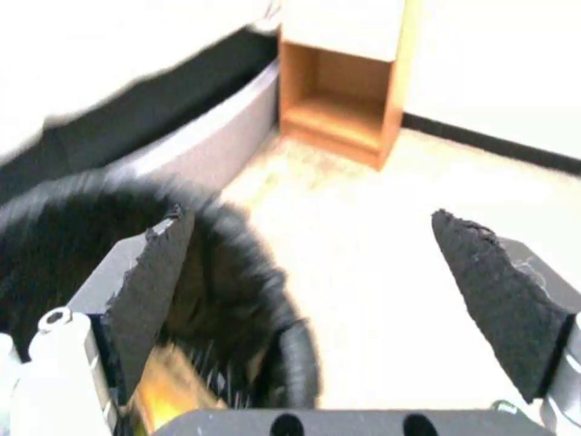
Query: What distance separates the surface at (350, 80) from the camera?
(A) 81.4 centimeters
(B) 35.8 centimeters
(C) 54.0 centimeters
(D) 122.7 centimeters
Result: D
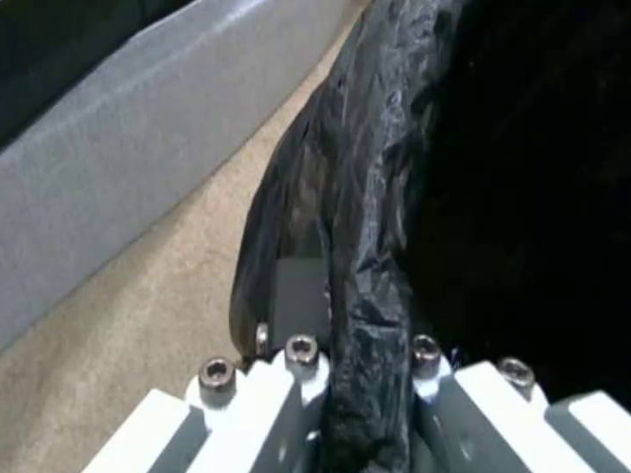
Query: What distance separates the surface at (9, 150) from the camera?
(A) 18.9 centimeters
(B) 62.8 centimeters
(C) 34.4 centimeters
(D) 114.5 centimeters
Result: C
